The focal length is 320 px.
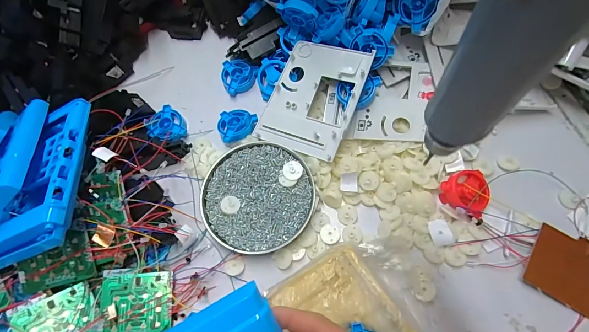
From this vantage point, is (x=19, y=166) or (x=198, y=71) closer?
(x=19, y=166)

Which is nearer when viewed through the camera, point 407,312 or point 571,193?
point 407,312

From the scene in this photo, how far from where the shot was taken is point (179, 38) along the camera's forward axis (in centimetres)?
50.5

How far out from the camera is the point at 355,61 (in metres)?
0.391

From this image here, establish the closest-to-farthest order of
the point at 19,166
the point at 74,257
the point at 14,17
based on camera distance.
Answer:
the point at 19,166, the point at 74,257, the point at 14,17

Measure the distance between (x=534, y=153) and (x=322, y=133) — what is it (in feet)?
0.854

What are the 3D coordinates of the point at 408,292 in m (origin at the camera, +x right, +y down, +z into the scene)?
(0.120, 0.133, 0.337)

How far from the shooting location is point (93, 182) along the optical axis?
14.49 inches

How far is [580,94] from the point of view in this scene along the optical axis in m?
0.408

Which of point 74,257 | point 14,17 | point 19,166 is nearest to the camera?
point 19,166

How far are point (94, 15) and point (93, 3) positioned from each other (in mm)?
16

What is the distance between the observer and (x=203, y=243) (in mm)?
391

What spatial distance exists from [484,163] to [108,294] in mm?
457

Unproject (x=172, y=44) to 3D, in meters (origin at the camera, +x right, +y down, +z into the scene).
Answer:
(-0.199, -0.197, 0.518)

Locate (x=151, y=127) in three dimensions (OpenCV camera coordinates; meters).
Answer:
(-0.194, -0.053, 0.433)

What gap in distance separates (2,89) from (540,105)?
27.52 inches

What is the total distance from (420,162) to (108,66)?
46.0cm

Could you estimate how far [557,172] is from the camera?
378 millimetres

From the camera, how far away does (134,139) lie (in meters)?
0.410

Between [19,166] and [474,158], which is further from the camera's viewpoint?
[474,158]

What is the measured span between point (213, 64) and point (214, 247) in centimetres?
27.9

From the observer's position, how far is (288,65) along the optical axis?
1.409 feet

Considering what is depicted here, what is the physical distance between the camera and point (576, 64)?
0.353 m
